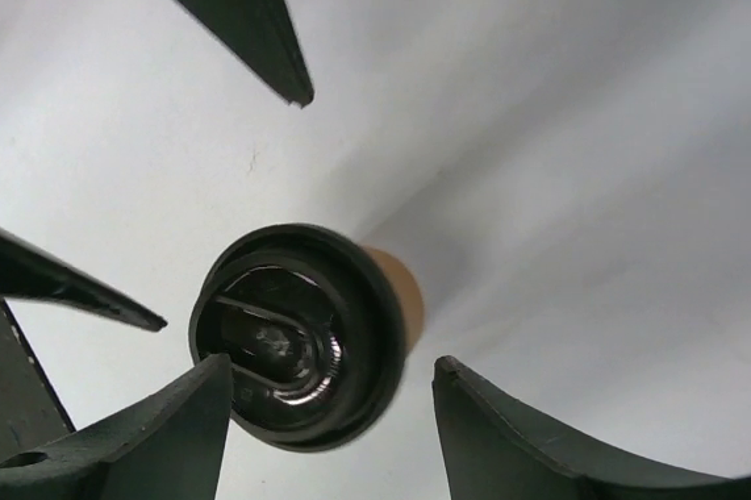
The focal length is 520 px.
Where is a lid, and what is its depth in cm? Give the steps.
Pixel: (296, 303)
Edges: (238, 240), (363, 429)
Apparent size = sqrt((363 - 238)^2 + (429 - 240)^2) = 227 px
Real size: about 8.5 cm
Distance from the camera = focal length * real size / apparent size = 520 * 8.5 / 227 = 19.5 cm
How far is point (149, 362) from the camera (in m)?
0.35
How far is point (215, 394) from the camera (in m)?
0.13
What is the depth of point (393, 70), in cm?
25.7
